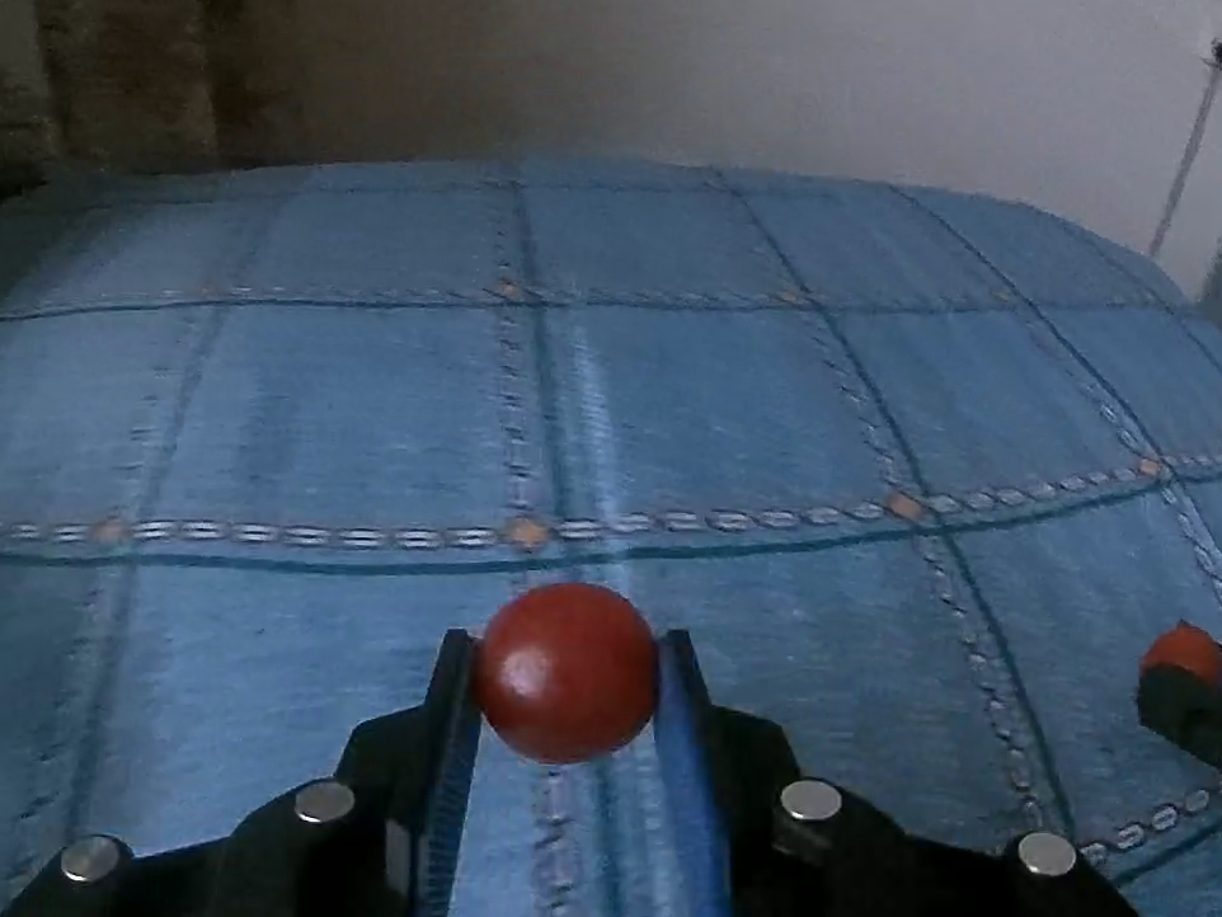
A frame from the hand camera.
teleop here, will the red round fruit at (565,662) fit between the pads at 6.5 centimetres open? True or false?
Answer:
true
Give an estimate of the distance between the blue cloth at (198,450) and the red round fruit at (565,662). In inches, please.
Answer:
approximately 7.1 inches
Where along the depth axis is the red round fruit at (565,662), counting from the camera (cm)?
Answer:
approximately 10.7 centimetres
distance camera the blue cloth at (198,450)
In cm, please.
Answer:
approximately 23.7 centimetres
